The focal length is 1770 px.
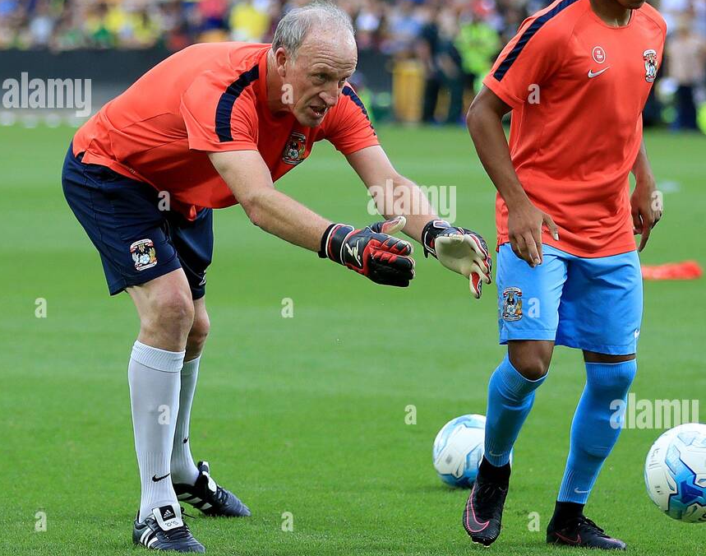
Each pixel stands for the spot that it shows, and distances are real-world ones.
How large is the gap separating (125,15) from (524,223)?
3315 cm

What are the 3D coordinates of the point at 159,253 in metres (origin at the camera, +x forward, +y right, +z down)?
(6.48, -0.71, -0.09)

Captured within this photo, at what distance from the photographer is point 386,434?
8.54 m

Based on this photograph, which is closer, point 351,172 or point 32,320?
point 32,320

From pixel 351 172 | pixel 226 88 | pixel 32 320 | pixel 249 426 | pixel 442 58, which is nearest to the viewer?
pixel 226 88

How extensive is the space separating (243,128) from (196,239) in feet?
3.24

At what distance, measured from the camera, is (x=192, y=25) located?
123ft

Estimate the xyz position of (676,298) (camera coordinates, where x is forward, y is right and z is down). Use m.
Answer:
(13.03, 2.39, 0.15)

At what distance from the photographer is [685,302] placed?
1284cm

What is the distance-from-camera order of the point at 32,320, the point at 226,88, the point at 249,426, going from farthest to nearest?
the point at 32,320
the point at 249,426
the point at 226,88

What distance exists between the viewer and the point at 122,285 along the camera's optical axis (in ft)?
21.4

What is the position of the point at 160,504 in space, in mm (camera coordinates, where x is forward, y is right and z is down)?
(6420, -692, 815)

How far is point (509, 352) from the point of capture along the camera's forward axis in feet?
21.1

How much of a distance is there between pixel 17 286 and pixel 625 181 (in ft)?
25.8

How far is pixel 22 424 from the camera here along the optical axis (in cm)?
872

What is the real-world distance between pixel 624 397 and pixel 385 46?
28874mm

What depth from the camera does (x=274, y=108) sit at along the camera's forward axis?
6.24 meters

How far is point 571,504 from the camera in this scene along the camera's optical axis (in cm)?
651

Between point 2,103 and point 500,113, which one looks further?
point 2,103

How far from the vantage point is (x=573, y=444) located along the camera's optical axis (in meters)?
6.60

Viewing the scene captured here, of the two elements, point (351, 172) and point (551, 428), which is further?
point (351, 172)

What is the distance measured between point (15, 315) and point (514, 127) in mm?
6212

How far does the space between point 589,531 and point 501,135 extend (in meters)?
1.48
